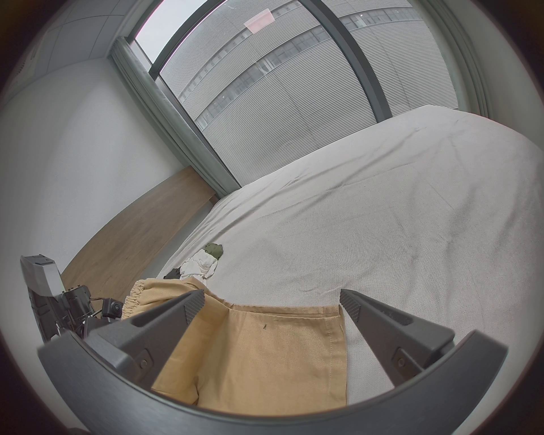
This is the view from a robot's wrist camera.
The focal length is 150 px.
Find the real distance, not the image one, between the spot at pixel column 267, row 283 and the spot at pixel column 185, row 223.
That's roughly 105.8 centimeters.
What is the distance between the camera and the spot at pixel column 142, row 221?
Roughly 82.1 centimeters from the viewpoint.
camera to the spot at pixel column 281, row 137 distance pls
I'd estimate 107.9 centimeters.
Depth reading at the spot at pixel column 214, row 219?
I'd say 98.6 centimeters.
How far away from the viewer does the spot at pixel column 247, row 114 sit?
The camera is 102.8 centimeters from the spot at pixel column 247, row 114.
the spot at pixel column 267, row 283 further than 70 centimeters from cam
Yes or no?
No.
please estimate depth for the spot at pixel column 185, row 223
109.6 centimeters or so.
